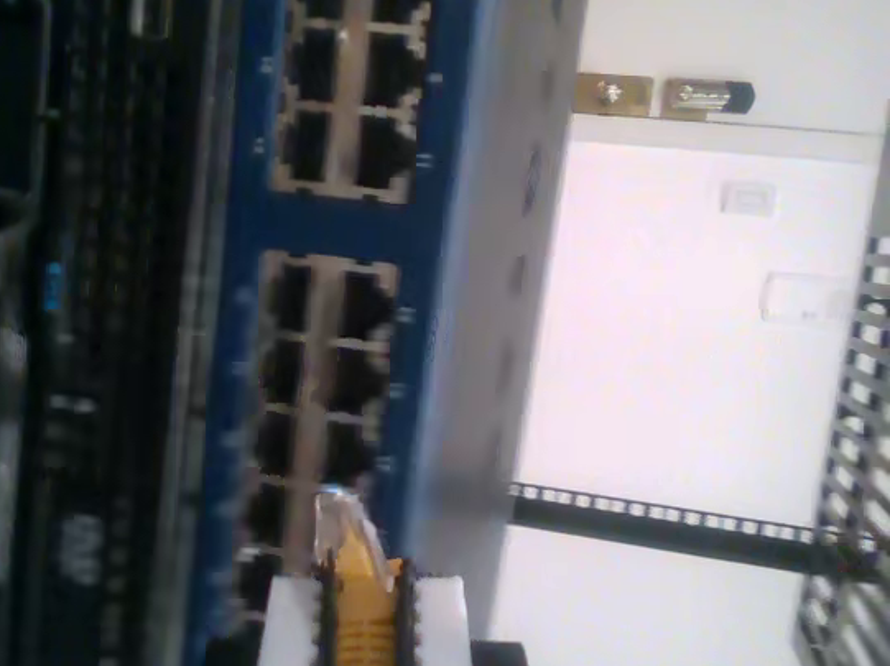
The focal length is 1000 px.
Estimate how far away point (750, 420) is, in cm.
298.1
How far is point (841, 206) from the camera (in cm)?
299.6
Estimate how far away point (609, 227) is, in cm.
314.2
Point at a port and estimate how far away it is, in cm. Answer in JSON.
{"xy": [387, 150], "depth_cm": 18.0}
